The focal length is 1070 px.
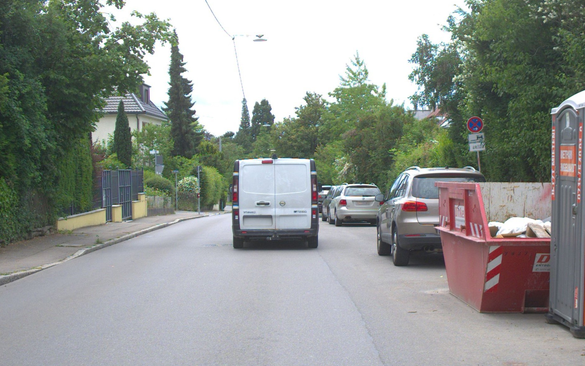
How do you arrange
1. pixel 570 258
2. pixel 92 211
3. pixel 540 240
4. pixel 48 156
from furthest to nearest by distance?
pixel 92 211
pixel 48 156
pixel 540 240
pixel 570 258

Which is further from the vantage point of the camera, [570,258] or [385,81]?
[385,81]

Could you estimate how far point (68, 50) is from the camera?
89.3ft

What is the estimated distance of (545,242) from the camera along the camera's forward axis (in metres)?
10.9

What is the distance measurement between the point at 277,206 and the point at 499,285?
10.9m

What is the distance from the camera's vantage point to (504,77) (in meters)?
22.4

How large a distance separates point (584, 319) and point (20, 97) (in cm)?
1665

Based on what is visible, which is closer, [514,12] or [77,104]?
[514,12]

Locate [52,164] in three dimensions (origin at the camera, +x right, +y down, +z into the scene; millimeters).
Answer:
(-5990, -471, 26781)

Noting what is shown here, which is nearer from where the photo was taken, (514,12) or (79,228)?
(514,12)

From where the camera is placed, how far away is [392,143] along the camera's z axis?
2207 inches

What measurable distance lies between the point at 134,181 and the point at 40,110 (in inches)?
753

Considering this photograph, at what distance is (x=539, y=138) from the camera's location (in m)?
22.5

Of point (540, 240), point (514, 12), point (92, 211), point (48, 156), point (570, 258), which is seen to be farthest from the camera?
point (92, 211)

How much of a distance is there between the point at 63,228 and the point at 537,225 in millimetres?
18832

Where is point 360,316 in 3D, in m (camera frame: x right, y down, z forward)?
(0.74, 1.43, 11.61)

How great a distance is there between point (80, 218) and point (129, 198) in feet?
34.9

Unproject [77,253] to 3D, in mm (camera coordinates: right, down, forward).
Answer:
(-4548, 1482, 22703)

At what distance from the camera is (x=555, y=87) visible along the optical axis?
21361 mm

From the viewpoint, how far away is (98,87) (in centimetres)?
2752

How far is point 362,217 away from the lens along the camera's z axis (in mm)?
36246

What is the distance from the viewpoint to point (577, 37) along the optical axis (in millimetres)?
19700

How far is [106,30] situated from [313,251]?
9.59m
